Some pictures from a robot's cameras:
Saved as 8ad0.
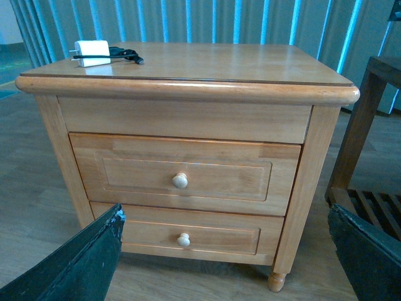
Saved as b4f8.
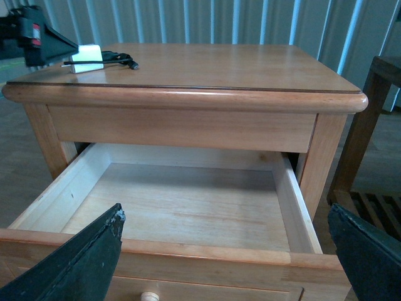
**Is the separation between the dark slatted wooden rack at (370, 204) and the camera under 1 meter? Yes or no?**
yes

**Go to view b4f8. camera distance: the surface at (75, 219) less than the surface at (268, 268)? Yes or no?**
no

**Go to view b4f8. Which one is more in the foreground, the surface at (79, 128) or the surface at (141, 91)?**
the surface at (141, 91)

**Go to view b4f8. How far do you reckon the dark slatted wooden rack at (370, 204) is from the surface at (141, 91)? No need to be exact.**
0.79 meters

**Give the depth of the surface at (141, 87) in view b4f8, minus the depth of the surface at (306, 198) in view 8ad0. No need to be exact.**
-0.10 meters

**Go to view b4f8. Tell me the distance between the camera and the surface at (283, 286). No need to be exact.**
0.22 meters

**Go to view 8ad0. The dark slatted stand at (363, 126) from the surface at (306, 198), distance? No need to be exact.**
0.46 meters

